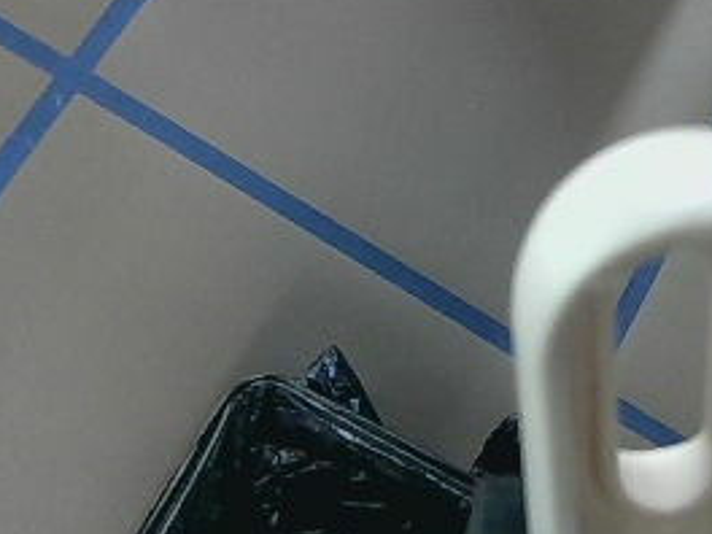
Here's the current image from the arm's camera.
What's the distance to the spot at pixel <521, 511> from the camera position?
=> approx. 0.144 m
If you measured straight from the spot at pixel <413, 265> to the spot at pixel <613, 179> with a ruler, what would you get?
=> approx. 0.427 m
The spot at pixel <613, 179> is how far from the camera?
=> approx. 0.113 m
